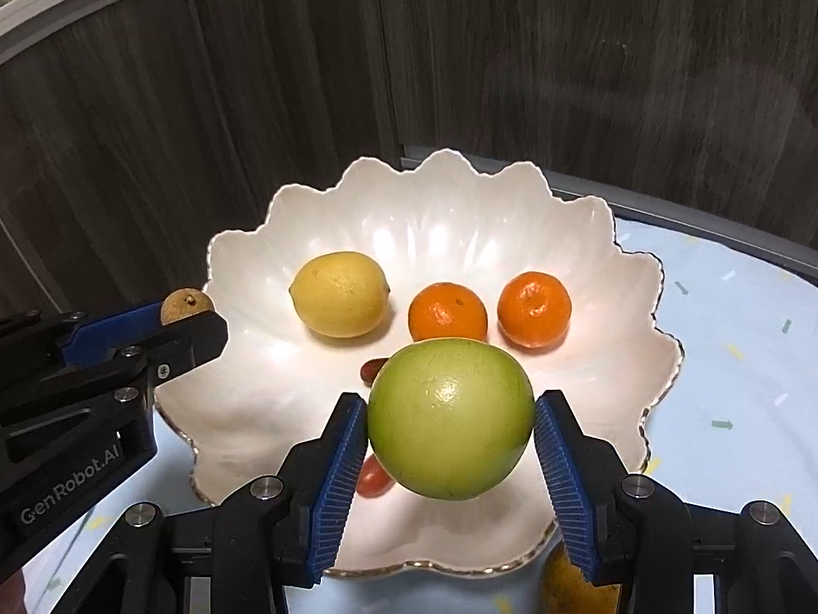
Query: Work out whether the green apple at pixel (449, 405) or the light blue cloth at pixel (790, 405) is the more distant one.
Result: The light blue cloth.
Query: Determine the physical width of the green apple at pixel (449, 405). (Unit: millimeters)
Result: 44 millimeters.
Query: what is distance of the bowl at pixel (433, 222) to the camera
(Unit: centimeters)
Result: 32.6 centimeters.
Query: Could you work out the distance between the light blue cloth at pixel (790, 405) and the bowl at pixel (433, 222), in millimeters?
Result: 288 millimeters.
